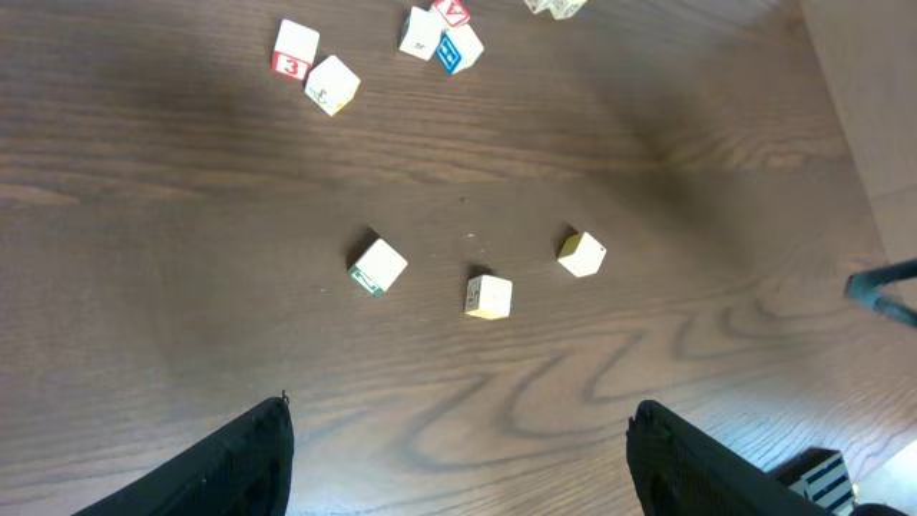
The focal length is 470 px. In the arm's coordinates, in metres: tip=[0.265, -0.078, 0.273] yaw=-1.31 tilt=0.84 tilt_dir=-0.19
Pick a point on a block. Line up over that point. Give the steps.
Block: at (377, 270)
Going straight down, the gripper lands at: (287, 399)
Offset right in the image ≈ 0.051 m
Offset up in the image ≈ 0.096 m
Image right, in the arm's axes = (cos(yaw), sin(yaw)) = (cos(-1.31), sin(-1.31)) = (0.258, -0.966)
Image up, in the arm's axes = (-sin(yaw), cos(yaw)) = (0.966, 0.258)
Move = offset right * image right + offset up * image up = 0.051 * (0.258, -0.966) + 0.096 * (0.966, 0.258) = (0.106, -0.024) m
New position = tip + move = (0.265, -0.078) + (0.106, -0.024) = (0.371, -0.102) m
Distance to move = sqrt(0.106^2 + (-0.024)^2) = 0.109 m
Already lined up (within 0.02 m)? 0.109 >= 0.02, so no
